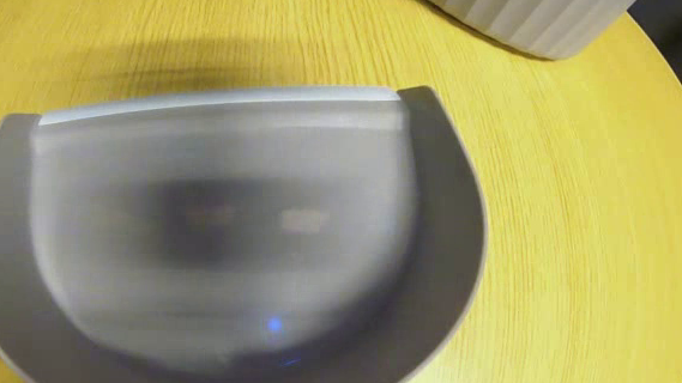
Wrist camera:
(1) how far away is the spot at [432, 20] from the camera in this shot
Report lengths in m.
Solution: 0.287 m
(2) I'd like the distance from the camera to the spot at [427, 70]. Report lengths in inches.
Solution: 10.2 in
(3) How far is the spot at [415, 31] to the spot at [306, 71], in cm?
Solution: 10.8 cm
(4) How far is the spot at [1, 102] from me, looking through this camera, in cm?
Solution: 17.9 cm
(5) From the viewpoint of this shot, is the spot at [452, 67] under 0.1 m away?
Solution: nope
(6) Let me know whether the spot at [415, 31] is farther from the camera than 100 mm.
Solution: yep
